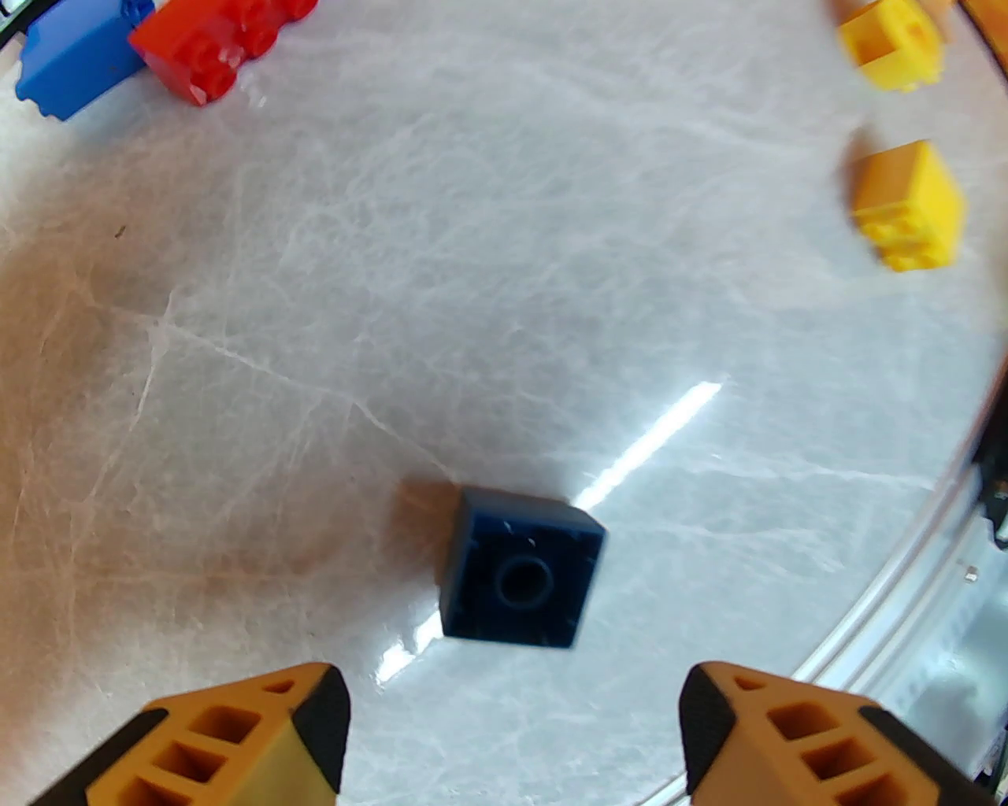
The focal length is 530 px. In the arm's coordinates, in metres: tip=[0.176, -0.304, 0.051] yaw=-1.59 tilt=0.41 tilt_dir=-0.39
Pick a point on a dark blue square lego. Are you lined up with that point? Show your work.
Dark blue square lego: pixel (520, 578)
Going straight down, the gripper lands at: (459, 620)
Error right in the picture ≈ 0.014 m
Error up in the picture ≈ 0.008 m
Picture right, in the arm's axes = (cos(yaw), sin(yaw)) = (cos(-1.59), sin(-1.59)) = (-0.019, -1.000)
Picture up, in the arm's axes = (-sin(yaw), cos(yaw)) = (1.000, -0.019)
Move = error right × picture right + error up × picture up = 0.014 × (-0.019, -1.000) + 0.008 × (1.000, -0.019) = (0.008, -0.014) m
Goal = tip + move = (0.176, -0.304) + (0.008, -0.014) = (0.184, -0.318) m
Length of the move = √(0.008² + (-0.014)²) = 0.016 m
Lined up (within 0.02 m)? 0.016 < 0.02, so yes
